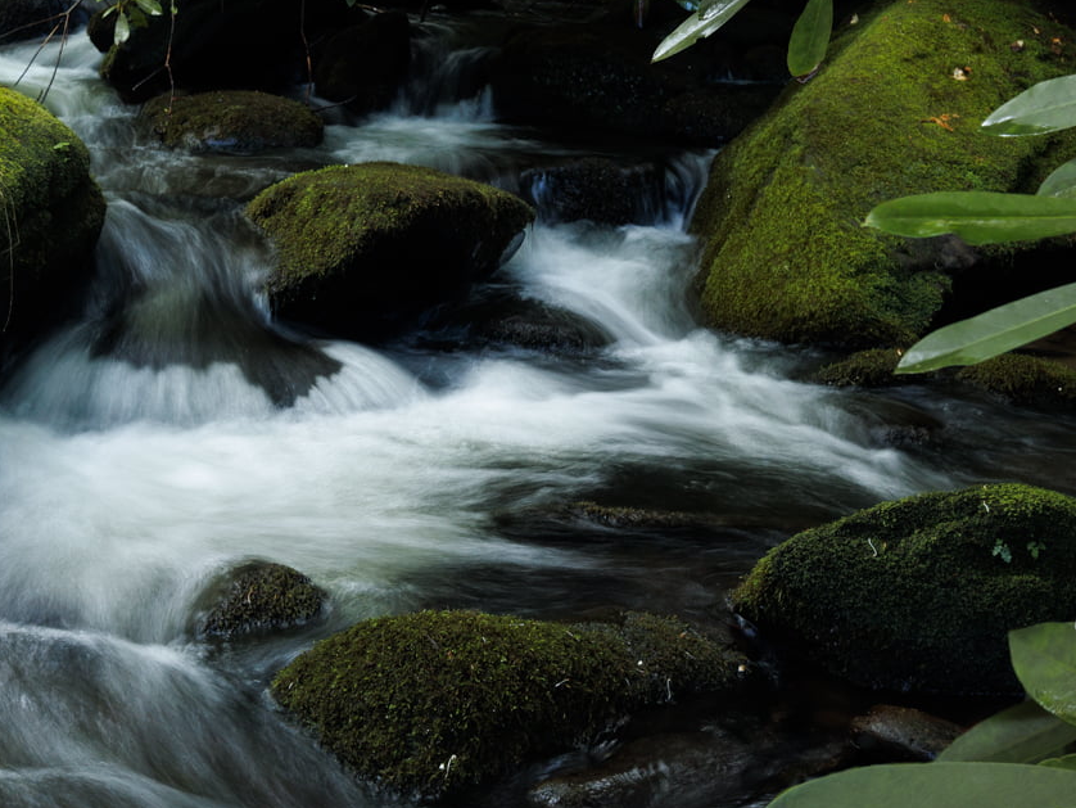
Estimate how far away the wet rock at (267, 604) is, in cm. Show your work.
Edges: (195, 613), (325, 592)
True size ≈ 30.6 cm
Size in the image = √((325 - 195)² + (613 - 592)²) = 132 px
Focal length ≈ 1430 px
Depth = focal length · true size / size in the image = 1430 · 30.6 / 132 = 331.5 cm
